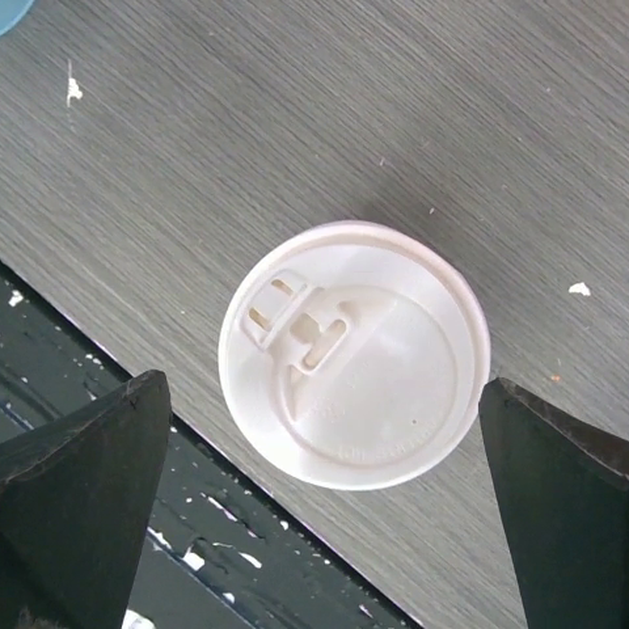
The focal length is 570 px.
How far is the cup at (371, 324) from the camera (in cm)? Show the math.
True size ~ 8.6 cm
Edges: (296, 475), (413, 240)
Apparent size = sqrt((413 - 296)**2 + (475 - 240)**2) = 263 px
Distance from the camera = focal length * true size / apparent size = 570 * 8.6 / 263 = 18.6 cm
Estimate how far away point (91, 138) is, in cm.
29.9
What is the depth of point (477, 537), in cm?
30.4
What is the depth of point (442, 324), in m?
0.17
